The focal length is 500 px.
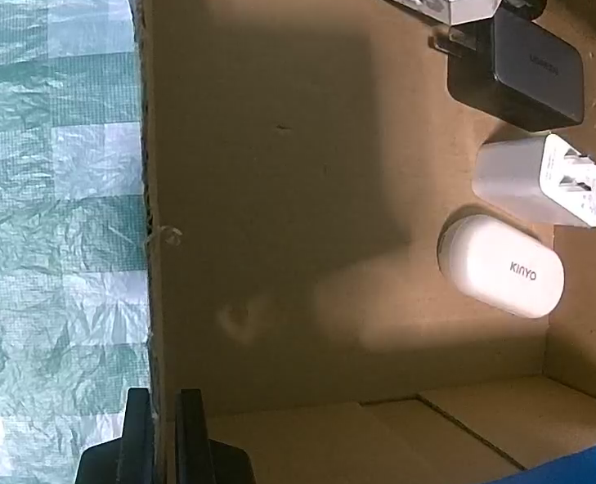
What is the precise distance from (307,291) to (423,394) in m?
0.08

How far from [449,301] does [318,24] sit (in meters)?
0.14

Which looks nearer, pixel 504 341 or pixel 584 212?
pixel 584 212

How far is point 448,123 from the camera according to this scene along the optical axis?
228 millimetres

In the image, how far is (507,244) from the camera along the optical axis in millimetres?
212

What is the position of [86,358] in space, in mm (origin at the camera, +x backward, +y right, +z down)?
(-183, -83, 47)

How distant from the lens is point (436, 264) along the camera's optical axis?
0.23 metres

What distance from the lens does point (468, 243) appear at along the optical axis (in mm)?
209

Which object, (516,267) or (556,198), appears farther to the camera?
(516,267)

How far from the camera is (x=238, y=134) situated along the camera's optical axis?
196mm

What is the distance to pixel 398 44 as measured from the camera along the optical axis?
219 millimetres

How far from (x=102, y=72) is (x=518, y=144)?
0.18m

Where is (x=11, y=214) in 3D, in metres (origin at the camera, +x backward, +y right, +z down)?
(-0.171, -0.109, -0.012)

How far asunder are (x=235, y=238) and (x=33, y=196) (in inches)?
3.22

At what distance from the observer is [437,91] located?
0.23 m

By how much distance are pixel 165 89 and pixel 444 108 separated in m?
0.13

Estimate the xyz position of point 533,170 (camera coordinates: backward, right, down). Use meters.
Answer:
(-0.193, 0.101, -0.030)

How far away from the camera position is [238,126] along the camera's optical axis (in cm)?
19.6

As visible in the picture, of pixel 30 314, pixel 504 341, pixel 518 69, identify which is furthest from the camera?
pixel 504 341

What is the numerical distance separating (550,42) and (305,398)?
0.20 meters

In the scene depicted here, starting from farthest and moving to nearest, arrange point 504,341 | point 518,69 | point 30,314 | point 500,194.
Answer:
point 504,341
point 500,194
point 518,69
point 30,314

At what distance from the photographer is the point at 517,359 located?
9.80 inches
